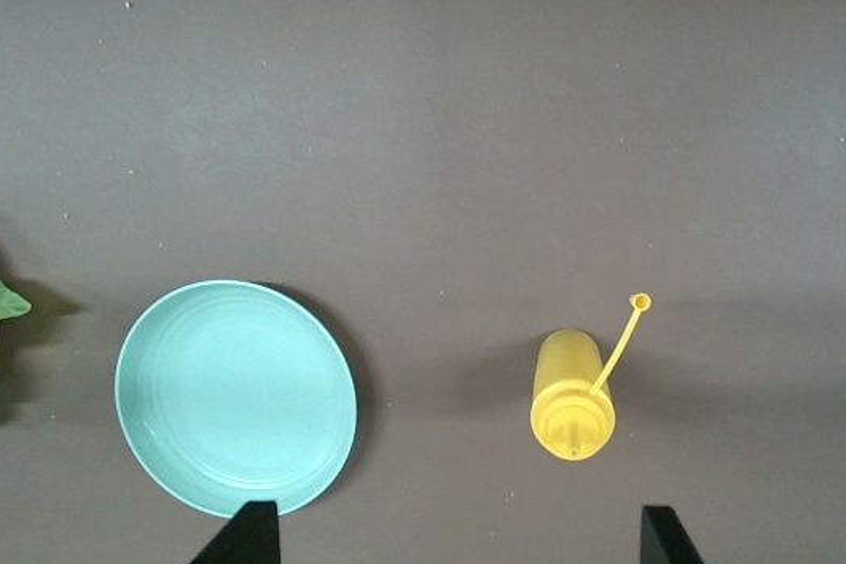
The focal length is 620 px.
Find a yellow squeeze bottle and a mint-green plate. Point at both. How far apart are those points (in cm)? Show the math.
Yellow squeeze bottle: pixel (571, 411), depth ≈ 33.9 cm
Mint-green plate: pixel (235, 386), depth ≈ 50.6 cm
Offset in the image plane ≈ 25.9 cm
Depth offset = 50.6 - 33.9 = 16.7 cm
Total distance = sqrt(offset in the image plane^2 + depth offset^2) = sqrt(25.9^2 + 16.7^2) = 30.8 cm
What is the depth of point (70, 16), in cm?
47.4
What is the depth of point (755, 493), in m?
0.492
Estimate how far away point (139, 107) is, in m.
0.481
